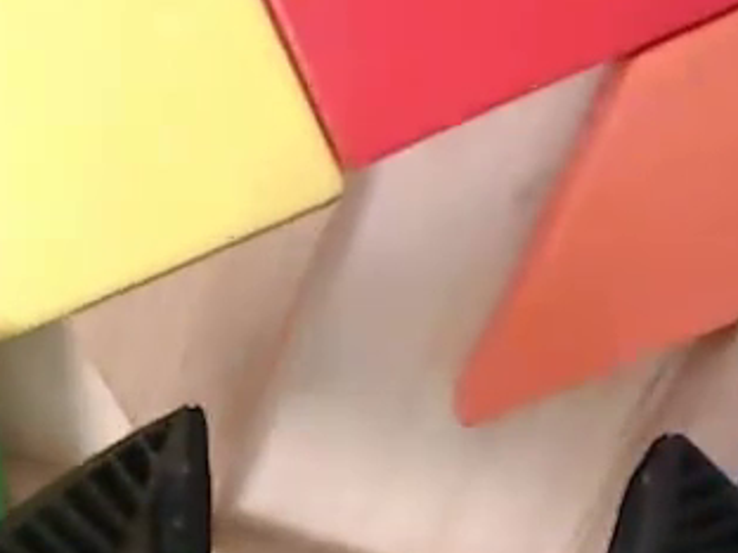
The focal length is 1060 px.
1. Tell me the distance between the camera and the yellow triangle at (86, 64).
A) 11.5 centimetres B) 3.3 centimetres C) 5.0 centimetres D) 7.6 centimetres
A
2. Need depth of the orange parallelogram at (675, 194) from the camera.
A) 6.2 centimetres B) 25.1 centimetres C) 50.5 centimetres D) 12.5 centimetres
D
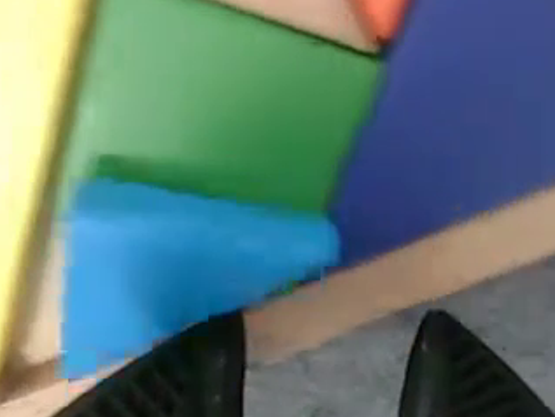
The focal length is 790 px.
3. Tell me the distance between the camera and the green square at (219, 97).
A) 2.8 centimetres B) 5.4 centimetres C) 1.4 centimetres D) 10.5 centimetres
D
4. Need depth of the spot at (396, 21) from the camera.
A) 10.0 centimetres B) 6.0 centimetres C) 16.6 centimetres D) 3.6 centimetres
A
